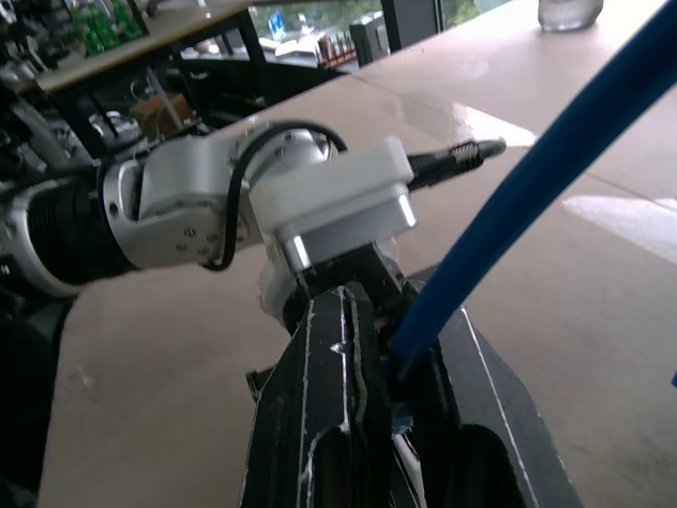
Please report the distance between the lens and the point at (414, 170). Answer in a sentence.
Along the camera's viewing axis, the point at (414, 170) is 14.1 cm out.
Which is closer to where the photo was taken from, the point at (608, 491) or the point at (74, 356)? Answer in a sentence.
Comparing how far the point at (608, 491) and the point at (74, 356) are from the camera, the nearer is the point at (608, 491).
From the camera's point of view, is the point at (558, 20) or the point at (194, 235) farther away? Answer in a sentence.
Of the two, the point at (194, 235) and the point at (558, 20), the farther is the point at (558, 20).
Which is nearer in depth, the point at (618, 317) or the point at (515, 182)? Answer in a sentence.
Of the point at (618, 317) and the point at (515, 182), the shallower in depth is the point at (515, 182).
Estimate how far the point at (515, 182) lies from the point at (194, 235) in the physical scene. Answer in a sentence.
Measured in 3D, the distance from the point at (194, 235) to the point at (515, 182) is 17.8 cm.
